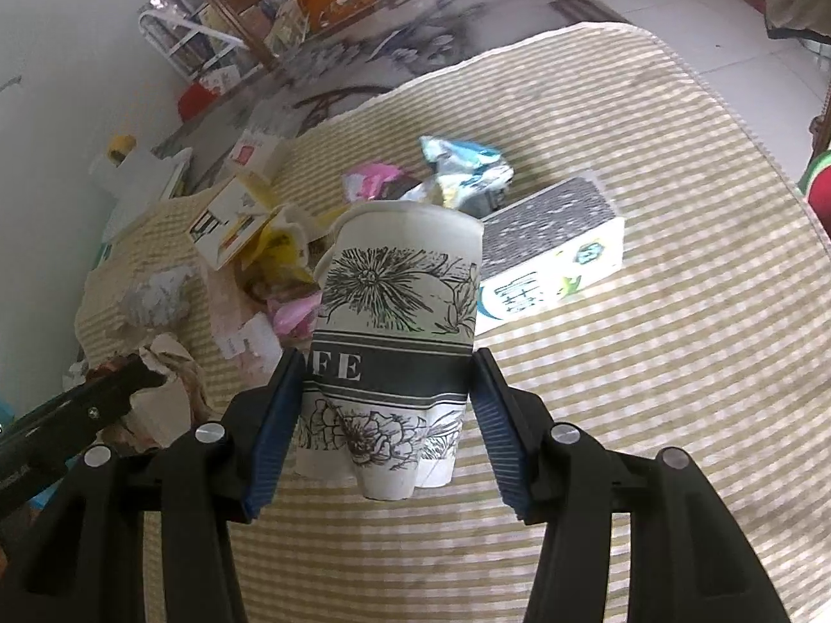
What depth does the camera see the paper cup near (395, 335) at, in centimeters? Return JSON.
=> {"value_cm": 9.9}
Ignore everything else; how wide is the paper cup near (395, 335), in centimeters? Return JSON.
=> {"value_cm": 4.5}
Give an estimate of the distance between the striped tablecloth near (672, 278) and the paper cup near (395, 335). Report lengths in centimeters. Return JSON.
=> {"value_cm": 18.1}
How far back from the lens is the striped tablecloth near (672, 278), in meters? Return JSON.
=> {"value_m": 0.181}
